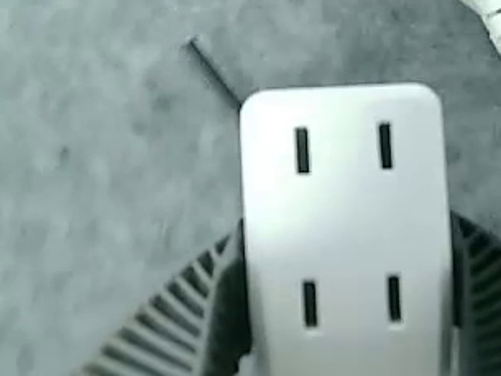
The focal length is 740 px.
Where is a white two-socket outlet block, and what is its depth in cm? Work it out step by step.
Pixel: (349, 253)
Opposite edges: (248, 282), (450, 272)
Size in pixels = sqrt((450 - 248)**2 + (282 - 272)**2) = 202 px
Actual size ~ 3.2 cm
Depth = focal length * actual size / size in pixels = 740 * 3.2 / 202 = 11.7 cm
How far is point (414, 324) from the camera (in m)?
0.116
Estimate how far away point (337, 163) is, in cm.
11.7
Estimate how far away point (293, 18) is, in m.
0.216
